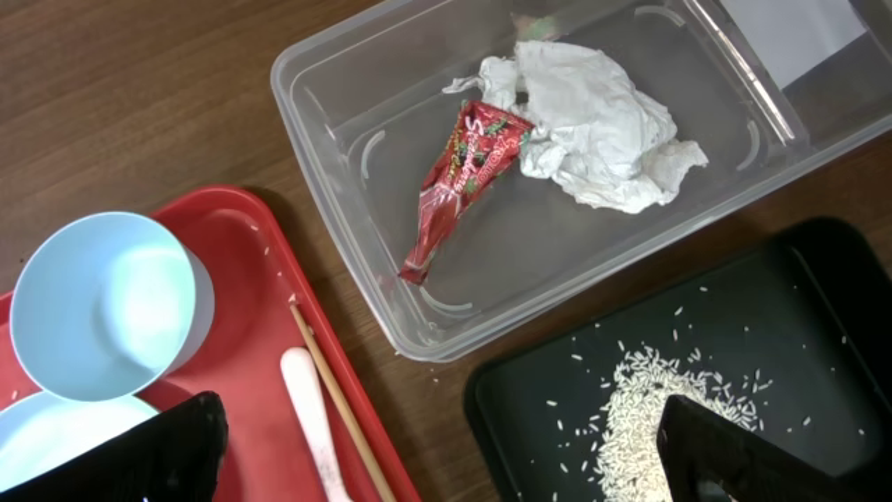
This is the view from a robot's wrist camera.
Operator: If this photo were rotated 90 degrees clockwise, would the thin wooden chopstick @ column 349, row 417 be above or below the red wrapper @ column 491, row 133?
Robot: Above.
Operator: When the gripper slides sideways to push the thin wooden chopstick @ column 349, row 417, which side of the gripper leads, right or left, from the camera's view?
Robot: Left.
